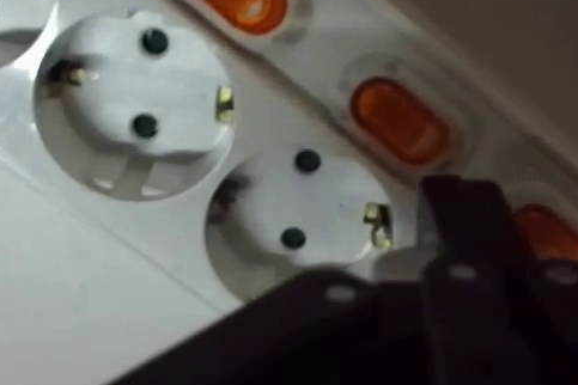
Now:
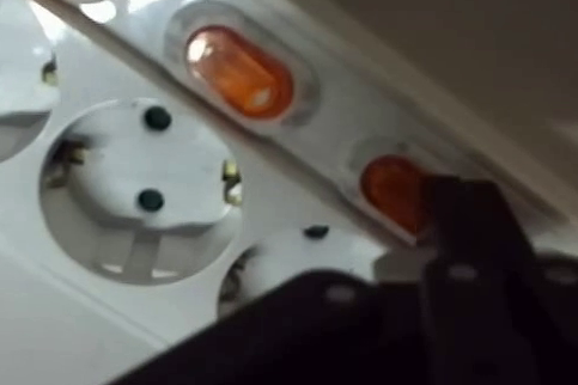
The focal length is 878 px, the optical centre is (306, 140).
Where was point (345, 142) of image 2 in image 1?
[336, 62]
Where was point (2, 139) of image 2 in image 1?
[3, 52]
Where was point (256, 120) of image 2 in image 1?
[249, 35]
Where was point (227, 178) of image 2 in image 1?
[221, 104]
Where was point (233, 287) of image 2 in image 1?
[222, 212]
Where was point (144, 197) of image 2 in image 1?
[138, 123]
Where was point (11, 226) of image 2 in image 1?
[4, 134]
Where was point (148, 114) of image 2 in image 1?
[146, 37]
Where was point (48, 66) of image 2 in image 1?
out of view
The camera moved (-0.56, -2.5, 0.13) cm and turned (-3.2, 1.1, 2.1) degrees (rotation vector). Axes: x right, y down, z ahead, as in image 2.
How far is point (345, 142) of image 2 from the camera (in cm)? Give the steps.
Match in image 1: (336, 62)
Lens distortion: small
With the camera's turn undone = (336, 62) rotated by (3.2, -1.1, -2.1) degrees = (315, 12)
Parallax in y = 12 − 142 = -130 px
Pixels from centre = 12 − 140 = -128 px
Depth = (focal length × move down − pixels from centre × move ahead) ÷ parallax = (878 × (-2.5) − (-128) × 0.13) ÷ (-130) = (-2195 − (-16.64)) ÷ (-130) = -2178.36 ÷ (-130) = 16.8 cm
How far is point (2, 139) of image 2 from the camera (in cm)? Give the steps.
Match in image 1: (3, 52)
Lens distortion: small
With the camera's turn undone = (3, 52) rotated by (3.2, -1.1, -2.1) degrees = (-22, 13)
Parallax in y = 13 − 139 = -126 px
Pixels from centre = 13 − 140 = -127 px
Depth = (focal length × move down − pixels from centre × move ahead) ÷ parallax = (878 × (-2.5) − (-127) × 0.13) ÷ (-126) = (-2195 − (-16.51)) ÷ (-126) = -2178.49 ÷ (-126) = 17.3 cm
